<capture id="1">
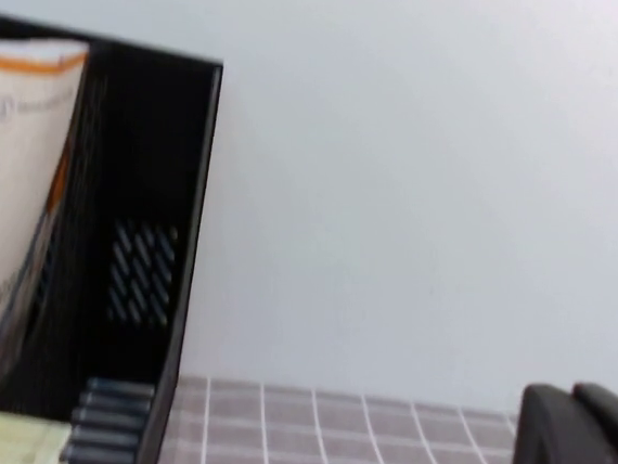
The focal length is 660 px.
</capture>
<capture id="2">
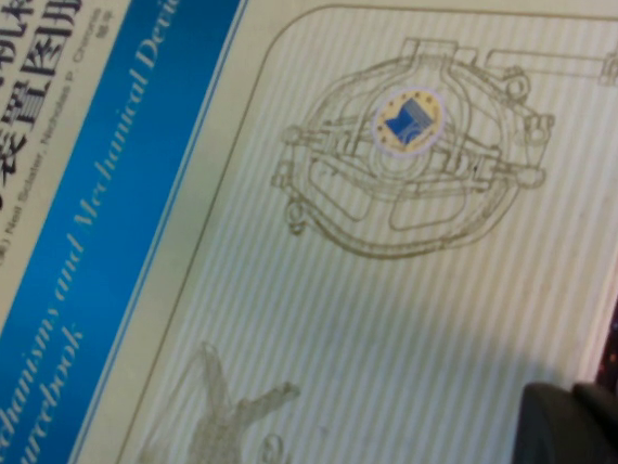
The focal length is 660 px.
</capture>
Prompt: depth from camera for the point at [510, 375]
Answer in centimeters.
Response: Approximately 12.4 centimetres.

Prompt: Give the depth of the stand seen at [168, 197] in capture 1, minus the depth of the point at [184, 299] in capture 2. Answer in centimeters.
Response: 34.8 centimetres.

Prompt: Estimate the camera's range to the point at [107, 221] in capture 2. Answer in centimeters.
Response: Approximately 18.2 centimetres.

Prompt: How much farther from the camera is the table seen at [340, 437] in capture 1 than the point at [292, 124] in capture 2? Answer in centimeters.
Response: 37.2 centimetres.

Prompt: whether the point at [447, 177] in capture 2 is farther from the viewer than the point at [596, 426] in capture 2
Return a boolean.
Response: True

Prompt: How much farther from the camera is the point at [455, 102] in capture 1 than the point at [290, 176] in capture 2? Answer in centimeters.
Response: 36.6 centimetres.

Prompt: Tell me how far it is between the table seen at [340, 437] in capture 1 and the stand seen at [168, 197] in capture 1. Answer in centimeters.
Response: Approximately 23.8 centimetres.

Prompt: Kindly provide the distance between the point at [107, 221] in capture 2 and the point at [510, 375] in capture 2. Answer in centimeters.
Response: Approximately 11.4 centimetres.

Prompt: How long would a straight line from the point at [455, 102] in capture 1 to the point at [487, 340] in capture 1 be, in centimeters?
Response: Approximately 21.6 centimetres.

